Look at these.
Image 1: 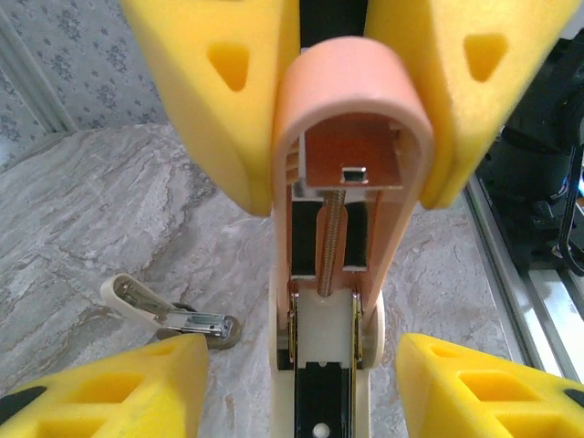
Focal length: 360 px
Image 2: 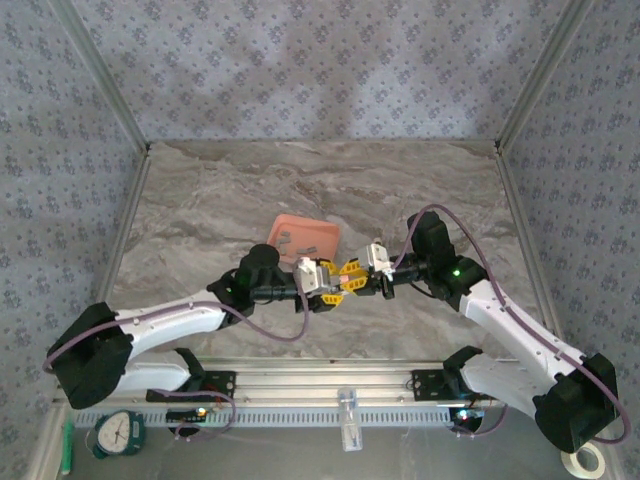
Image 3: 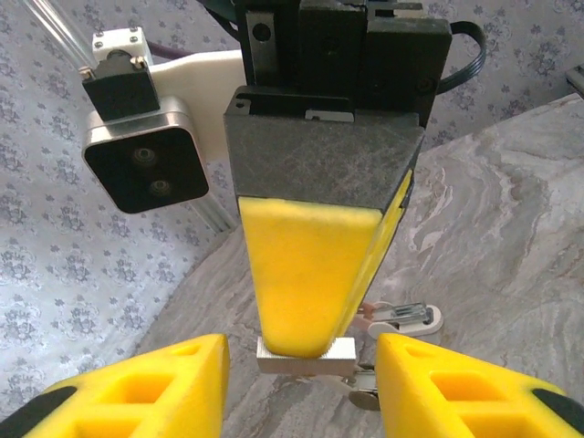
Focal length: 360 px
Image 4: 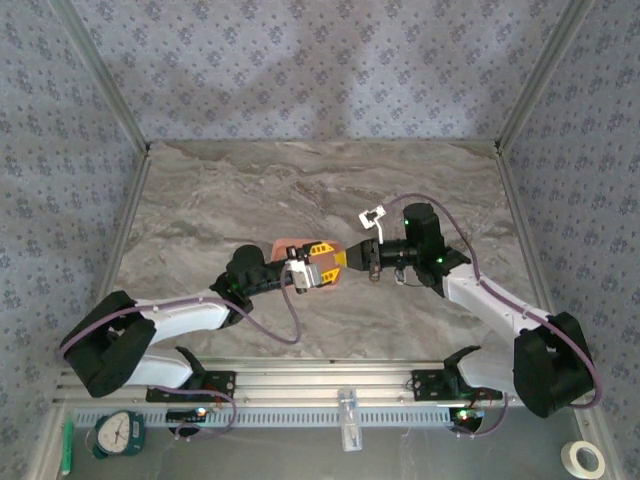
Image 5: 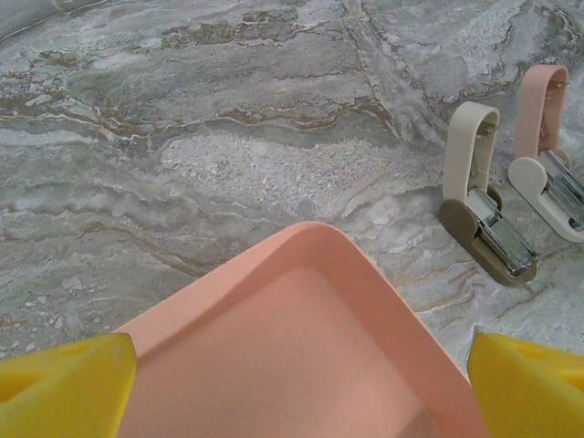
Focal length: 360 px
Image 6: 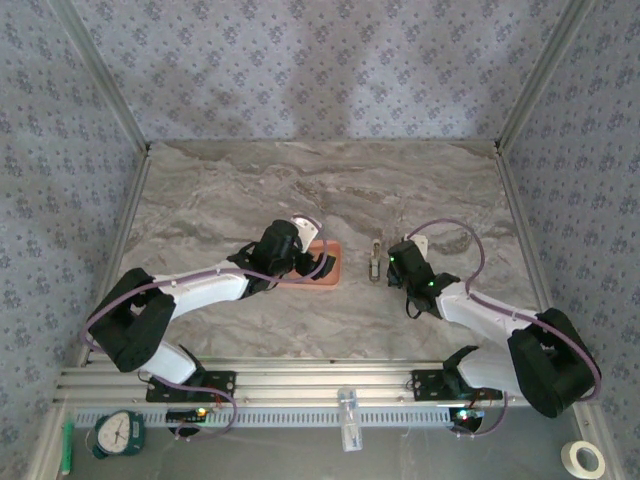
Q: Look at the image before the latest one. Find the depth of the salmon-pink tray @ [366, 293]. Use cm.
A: about 17.6 centimeters
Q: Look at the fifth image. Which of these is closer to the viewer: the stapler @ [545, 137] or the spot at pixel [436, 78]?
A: the stapler @ [545, 137]
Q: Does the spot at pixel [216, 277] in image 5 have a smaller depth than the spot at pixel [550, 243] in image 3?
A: yes
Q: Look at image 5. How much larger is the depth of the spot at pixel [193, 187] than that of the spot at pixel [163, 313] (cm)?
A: about 7.5 centimeters
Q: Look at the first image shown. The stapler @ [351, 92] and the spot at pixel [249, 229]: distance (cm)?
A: about 35.6 centimeters
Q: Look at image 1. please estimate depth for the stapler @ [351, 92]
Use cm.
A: about 4.1 centimeters
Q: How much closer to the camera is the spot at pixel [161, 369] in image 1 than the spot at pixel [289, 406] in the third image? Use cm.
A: 27.2 centimeters
